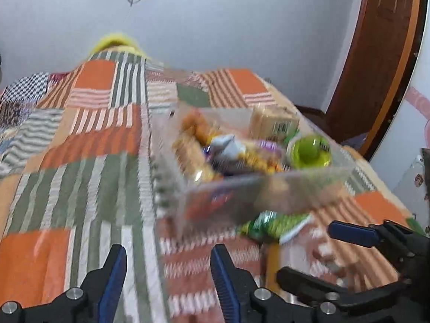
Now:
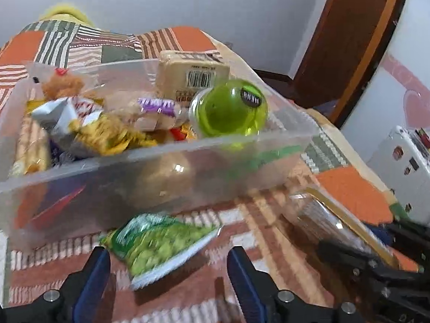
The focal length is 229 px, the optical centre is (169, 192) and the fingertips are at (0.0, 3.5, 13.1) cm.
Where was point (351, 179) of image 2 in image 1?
[378, 200]
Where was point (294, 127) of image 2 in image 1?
[338, 162]
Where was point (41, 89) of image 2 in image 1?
[177, 121]
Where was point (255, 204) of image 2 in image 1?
[319, 213]
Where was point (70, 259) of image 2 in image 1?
[215, 242]
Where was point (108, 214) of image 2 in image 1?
[238, 212]
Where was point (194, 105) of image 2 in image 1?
[289, 147]
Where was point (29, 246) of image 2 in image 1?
[182, 234]
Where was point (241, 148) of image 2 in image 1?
[313, 176]
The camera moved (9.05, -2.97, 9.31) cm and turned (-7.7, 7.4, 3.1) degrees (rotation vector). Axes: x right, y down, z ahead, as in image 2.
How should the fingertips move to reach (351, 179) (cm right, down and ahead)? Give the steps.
Match in image 1: (378, 200)
Lens distortion: too large to triangulate
Depth by eye ≈ 23.2 cm
Right of the camera ≈ 24.0 cm
Down from the camera ≈ -1.7 cm
From the fingertips = (right, down, depth) - fingertips = (24.0, -1.7, 23.2) - (0.0, 3.5, 13.1) = (24.0, -5.2, 10.1) cm
If I closed now, would that point be between the fingertips? no
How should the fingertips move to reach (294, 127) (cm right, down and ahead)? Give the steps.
Match in image 1: (338, 162)
Lens distortion: too large to triangulate
Depth by eye ≈ 18.4 cm
Right of the camera ≈ 11.6 cm
Down from the camera ≈ -6.0 cm
From the fingertips = (right, down, depth) - fingertips = (11.6, -6.0, 18.4) - (0.0, 3.5, 13.1) = (11.6, -9.5, 5.3) cm
If I closed now, would that point be between the fingertips? no
